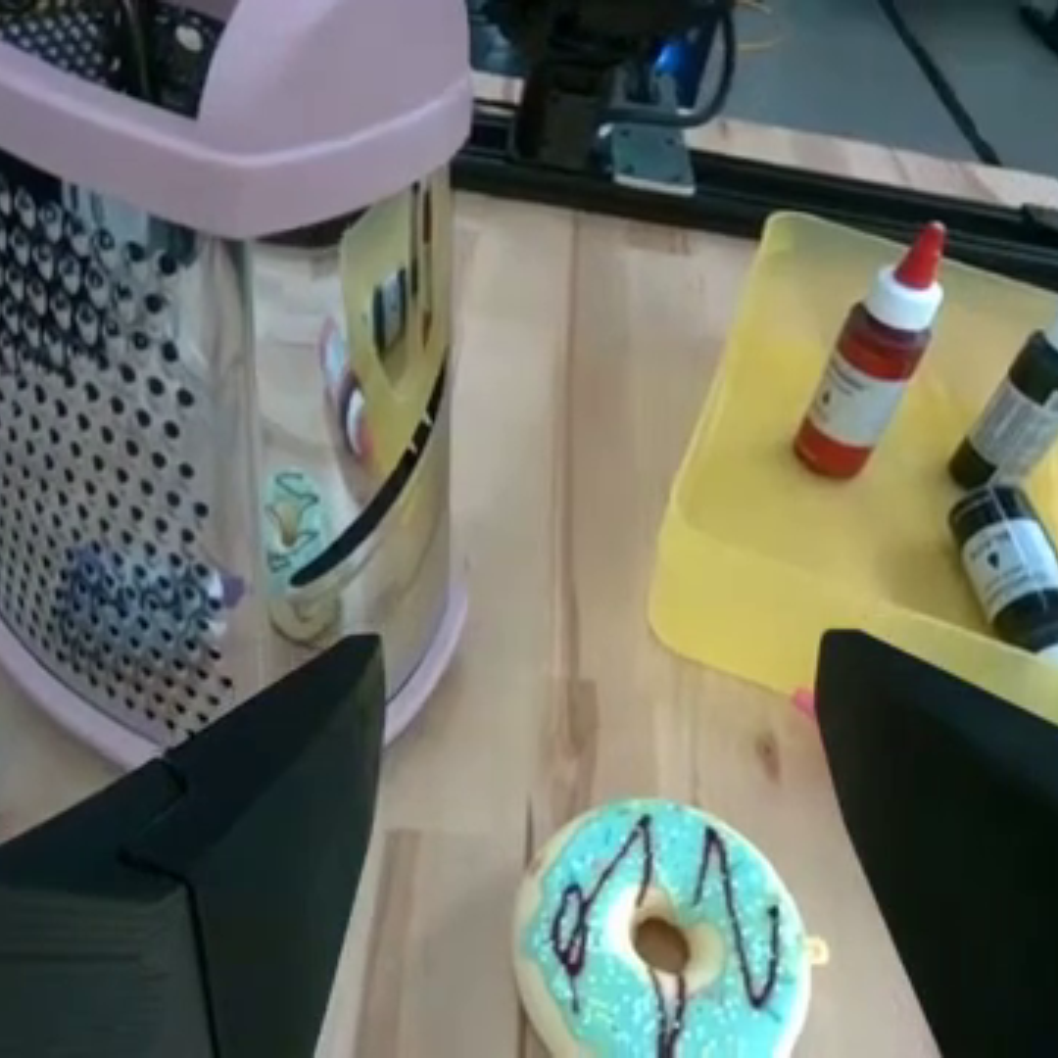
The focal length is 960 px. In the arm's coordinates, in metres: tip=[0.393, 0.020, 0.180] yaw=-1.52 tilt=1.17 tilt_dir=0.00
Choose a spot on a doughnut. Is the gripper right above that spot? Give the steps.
Doughnut: at (662, 938)
Spot straight below the gripper: below the picture
Offset right in the picture ≈ 0.046 m
Offset up in the picture ≈ 0.048 m
Picture right, in the arm's axes = (cos(yaw), sin(yaw)) = (cos(-1.52), sin(-1.52)) = (0.051, -0.999)
Picture up, in the arm's axes = (-sin(yaw), cos(yaw)) = (0.999, 0.051)
Move = offset right × picture right + offset up × picture up = 0.046 × (0.051, -0.999) + 0.048 × (0.999, 0.051) = (0.050, -0.044) m
Goal = tip + move = (0.393, 0.020) + (0.050, -0.044) = (0.443, -0.024) m
Length of the move = √(0.050² + (-0.044)²) = 0.067 m
Lined up (within 0.02 m)? 0.067 ≥ 0.02, so no
